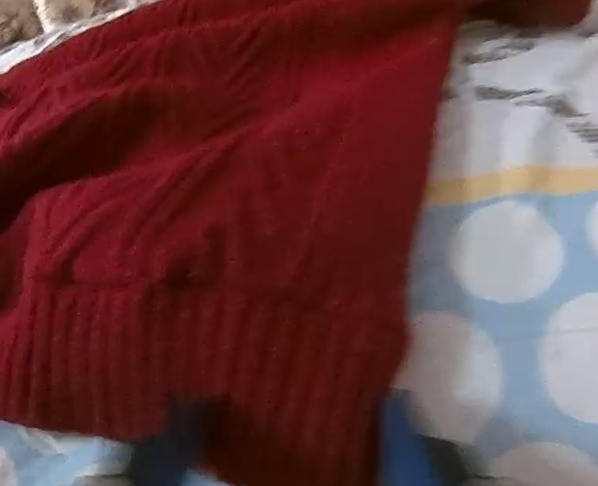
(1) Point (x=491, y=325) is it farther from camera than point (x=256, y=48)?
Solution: No.
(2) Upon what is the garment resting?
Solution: The garment is resting on a patterned fabric covering.
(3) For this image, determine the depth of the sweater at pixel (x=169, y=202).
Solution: Somewhere near 16.6 cm.
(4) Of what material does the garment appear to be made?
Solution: The garment appears to be made of a soft knitted fabric.
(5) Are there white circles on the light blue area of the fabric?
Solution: Yes, there are white circles on the light blue area of the fabric.
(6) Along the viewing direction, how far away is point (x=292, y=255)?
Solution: About 15.5 cm from the camera.
